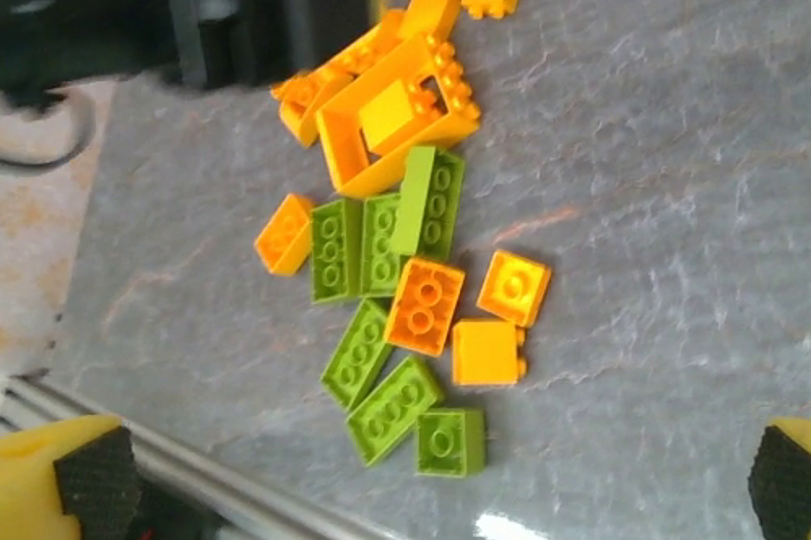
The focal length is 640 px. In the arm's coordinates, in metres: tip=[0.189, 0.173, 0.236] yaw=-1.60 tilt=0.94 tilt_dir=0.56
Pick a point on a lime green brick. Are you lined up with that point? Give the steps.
Lime green brick: pixel (381, 422)
Where the gripper would land if it went straight down: (766, 407)
Error right in the picture ≈ -0.205 m
Error up in the picture ≈ -0.011 m
Picture right, in the arm's axes = (cos(yaw), sin(yaw)) = (cos(-1.60), sin(-1.60)) = (-0.029, -1.000)
Picture up, in the arm's axes = (-sin(yaw), cos(yaw)) = (1.000, -0.029)
Move = error right × picture right + error up × picture up = -0.205 × (-0.029, -1.000) + (-0.011) × (1.000, -0.029) = (-0.005, 0.205) m
Goal = tip + move = (0.189, 0.173) + (-0.005, 0.205) = (0.184, 0.378) m
Distance to move = √((-0.005)² + 0.205²) = 0.205 m
Lined up (within 0.02 m)? 0.205 ≥ 0.02, so no
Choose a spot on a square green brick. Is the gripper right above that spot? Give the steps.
Square green brick: pixel (451, 435)
Where the gripper would land if it went straight down: (766, 407)
Error right in the picture ≈ -0.150 m
Error up in the picture ≈ -0.015 m
Picture right, in the arm's axes = (cos(yaw), sin(yaw)) = (cos(-1.60), sin(-1.60)) = (-0.029, -1.000)
Picture up, in the arm's axes = (-sin(yaw), cos(yaw)) = (1.000, -0.029)
Move = error right × picture right + error up × picture up = -0.150 × (-0.029, -1.000) + (-0.015) × (1.000, -0.029) = (-0.011, 0.150) m
Goal = tip + move = (0.189, 0.173) + (-0.011, 0.150) = (0.178, 0.323) m
Distance to move = √((-0.011)² + 0.150²) = 0.150 m
Lined up (within 0.02 m)? 0.150 ≥ 0.02, so no
